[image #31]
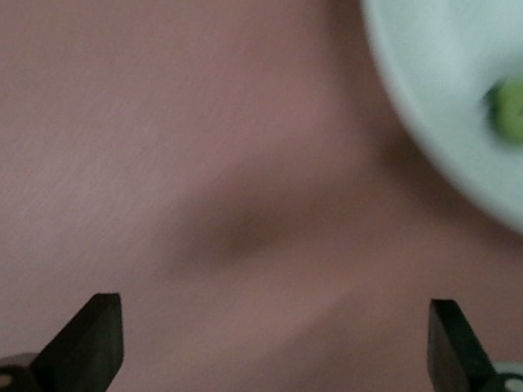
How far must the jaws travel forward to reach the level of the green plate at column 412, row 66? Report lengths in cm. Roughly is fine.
3 cm

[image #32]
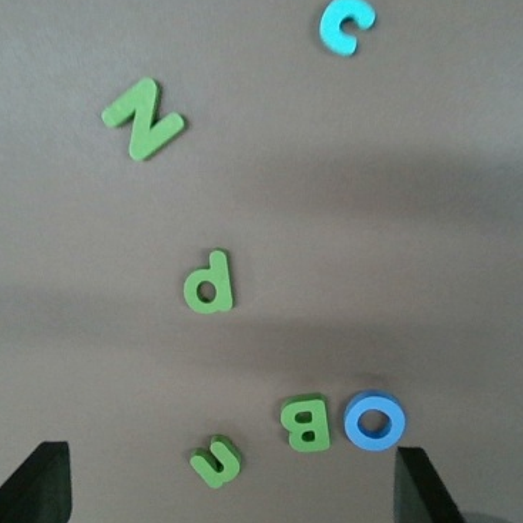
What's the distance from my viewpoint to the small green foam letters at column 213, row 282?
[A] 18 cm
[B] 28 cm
[B]

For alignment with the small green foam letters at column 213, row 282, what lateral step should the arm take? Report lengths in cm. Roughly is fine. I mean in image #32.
2 cm left

